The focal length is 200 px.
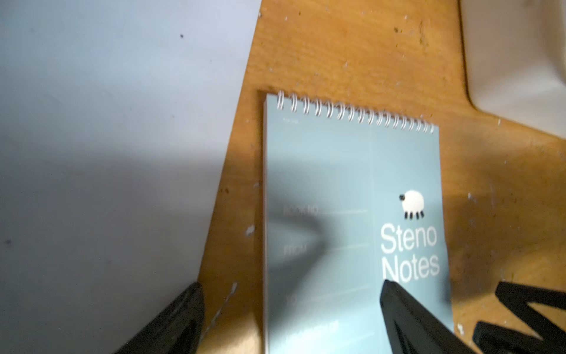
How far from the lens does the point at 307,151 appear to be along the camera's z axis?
0.411ft

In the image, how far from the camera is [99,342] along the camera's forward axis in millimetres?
81

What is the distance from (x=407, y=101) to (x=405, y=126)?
26 millimetres

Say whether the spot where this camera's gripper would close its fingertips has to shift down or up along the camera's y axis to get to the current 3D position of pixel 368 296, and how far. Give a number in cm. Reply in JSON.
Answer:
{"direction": "down", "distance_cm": 2.3}

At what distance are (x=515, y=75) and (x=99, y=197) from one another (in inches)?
11.94

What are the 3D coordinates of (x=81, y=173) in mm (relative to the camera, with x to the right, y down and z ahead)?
(-87, -2, 83)

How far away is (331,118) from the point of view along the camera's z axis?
0.133 metres

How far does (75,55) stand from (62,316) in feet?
0.331

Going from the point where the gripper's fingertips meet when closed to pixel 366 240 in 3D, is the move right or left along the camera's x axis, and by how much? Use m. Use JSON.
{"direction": "right", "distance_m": 0.054}

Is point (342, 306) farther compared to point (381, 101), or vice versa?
point (381, 101)

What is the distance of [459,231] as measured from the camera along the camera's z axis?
7.05 inches

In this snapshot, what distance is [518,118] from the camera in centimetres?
22.0

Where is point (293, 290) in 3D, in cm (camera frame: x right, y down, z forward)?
(0.4, 6.0, 11.3)

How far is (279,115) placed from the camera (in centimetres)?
11.8

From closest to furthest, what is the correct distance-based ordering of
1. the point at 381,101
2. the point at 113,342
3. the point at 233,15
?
the point at 113,342 → the point at 233,15 → the point at 381,101

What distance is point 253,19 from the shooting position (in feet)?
0.394

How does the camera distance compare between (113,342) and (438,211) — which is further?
(438,211)

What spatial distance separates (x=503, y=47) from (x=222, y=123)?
0.832ft

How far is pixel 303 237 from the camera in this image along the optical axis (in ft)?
0.391

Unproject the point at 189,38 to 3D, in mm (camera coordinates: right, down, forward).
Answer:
(-52, -69, 105)

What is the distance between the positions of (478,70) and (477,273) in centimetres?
18.2

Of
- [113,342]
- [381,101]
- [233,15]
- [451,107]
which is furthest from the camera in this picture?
[451,107]

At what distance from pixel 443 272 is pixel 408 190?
0.236ft

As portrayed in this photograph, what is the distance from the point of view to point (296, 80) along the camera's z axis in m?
0.129

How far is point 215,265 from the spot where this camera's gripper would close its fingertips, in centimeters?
3.8

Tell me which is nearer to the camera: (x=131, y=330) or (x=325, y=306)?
(x=131, y=330)

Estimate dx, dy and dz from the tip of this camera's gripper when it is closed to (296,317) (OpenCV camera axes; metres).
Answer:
(0.005, 0.024, 0.017)
